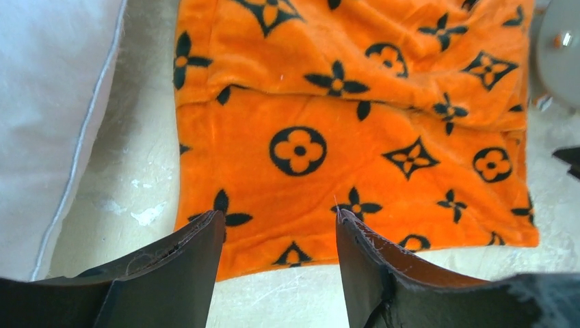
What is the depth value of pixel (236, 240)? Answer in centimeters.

27.5

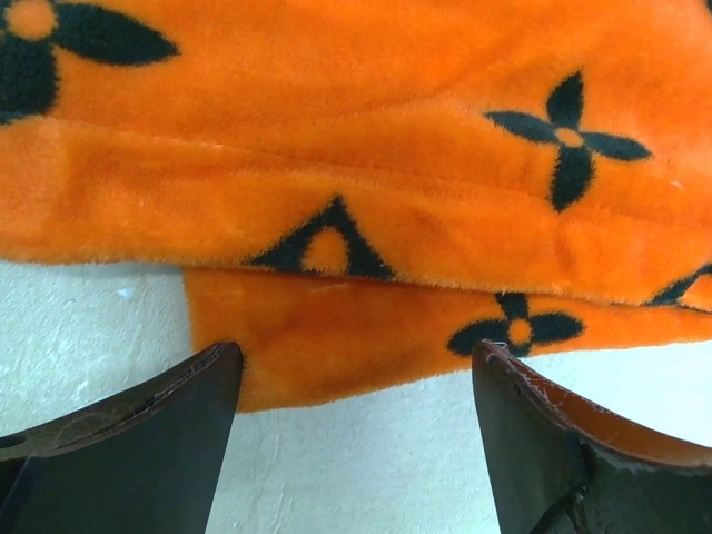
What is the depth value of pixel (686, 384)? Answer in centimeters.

22.1

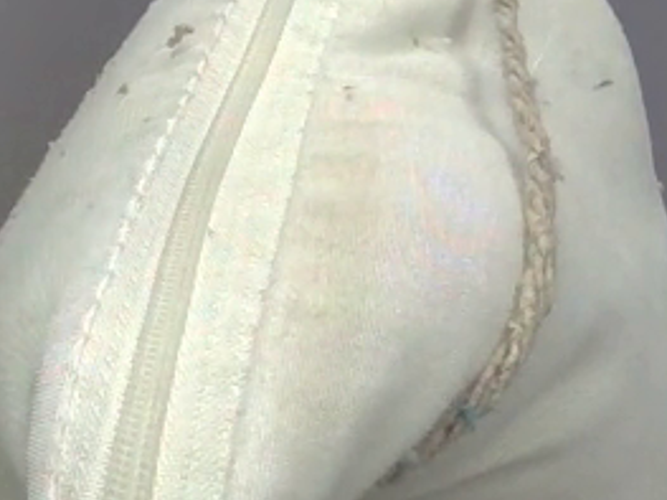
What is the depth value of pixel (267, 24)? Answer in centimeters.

14.9

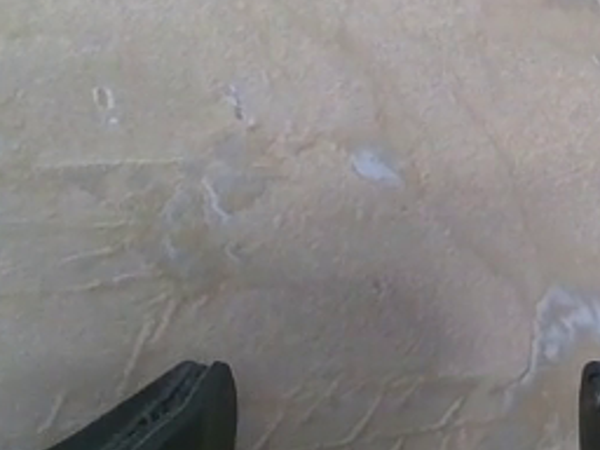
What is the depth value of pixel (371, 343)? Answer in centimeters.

16.8

